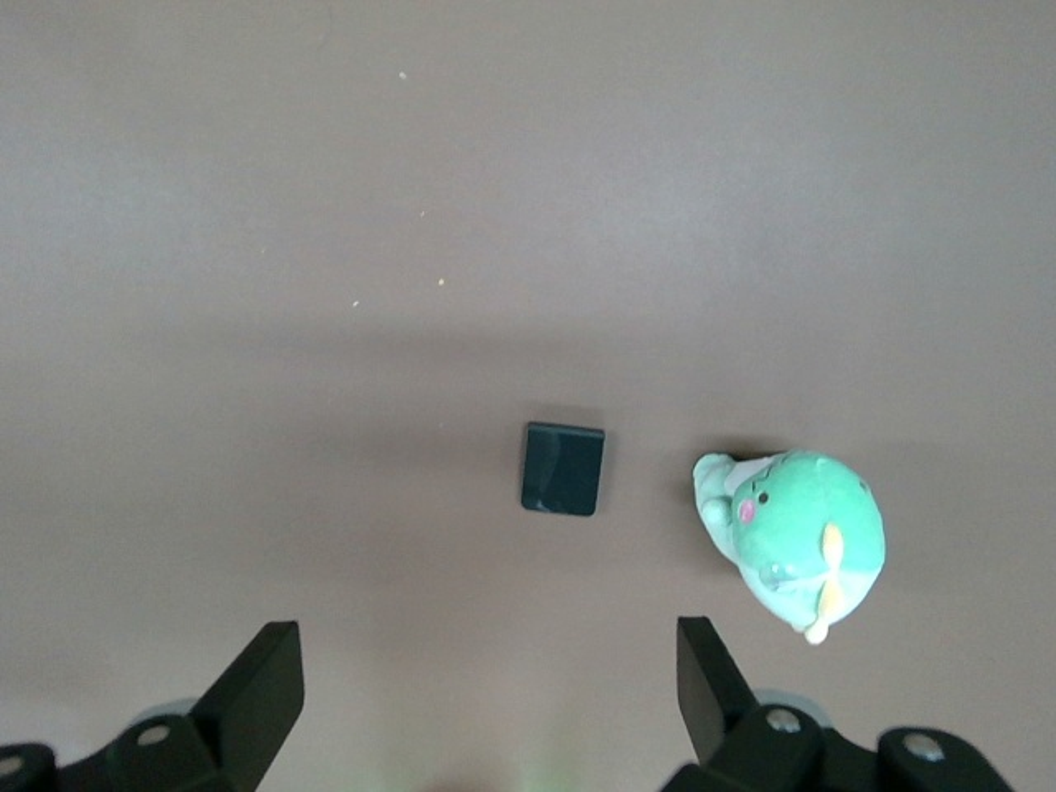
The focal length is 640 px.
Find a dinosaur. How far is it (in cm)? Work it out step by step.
Pixel: (799, 535)
Edges: (739, 572), (845, 465)
Size in the image = √((845 − 739)² + (572 − 465)²) = 151 px
Actual size ≈ 10.6 cm
Distance from the camera = focal length × actual size / size in the image = 640 × 10.6 / 151 = 44.9 cm
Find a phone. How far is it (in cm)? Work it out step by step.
Pixel: (563, 469)
Edges: (555, 514), (566, 425)
Size in the image = √((566 − 555)² + (514 − 425)²) = 90 px
Actual size ≈ 8.6 cm
Distance from the camera = focal length × actual size / size in the image = 640 × 8.6 / 90 = 61.2 cm
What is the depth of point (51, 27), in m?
0.569
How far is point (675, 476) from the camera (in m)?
0.601
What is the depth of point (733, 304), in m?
0.564
